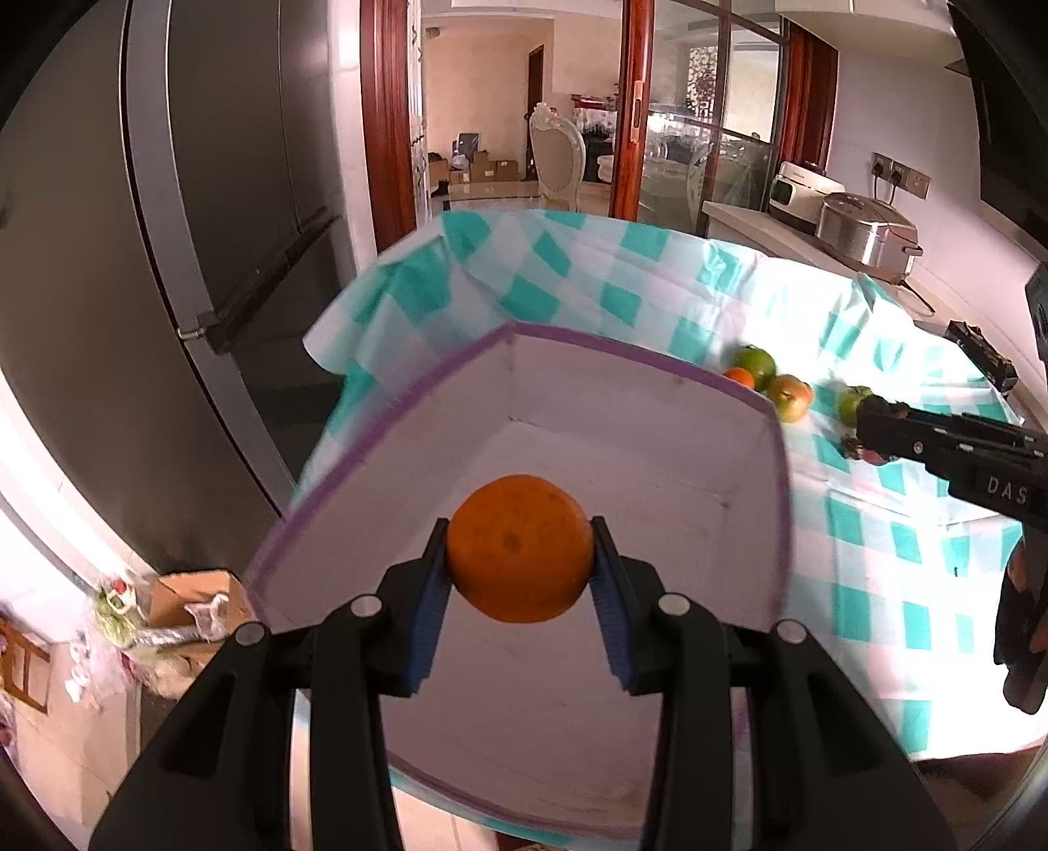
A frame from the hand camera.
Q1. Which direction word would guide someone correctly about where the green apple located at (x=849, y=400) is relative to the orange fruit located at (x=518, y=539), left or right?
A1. right

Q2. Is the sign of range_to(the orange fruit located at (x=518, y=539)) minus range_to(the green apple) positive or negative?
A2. negative

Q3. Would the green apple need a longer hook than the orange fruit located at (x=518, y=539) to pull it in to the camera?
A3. yes

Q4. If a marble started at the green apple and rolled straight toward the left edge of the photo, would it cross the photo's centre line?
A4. yes

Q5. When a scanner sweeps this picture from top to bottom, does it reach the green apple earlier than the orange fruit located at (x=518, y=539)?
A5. yes

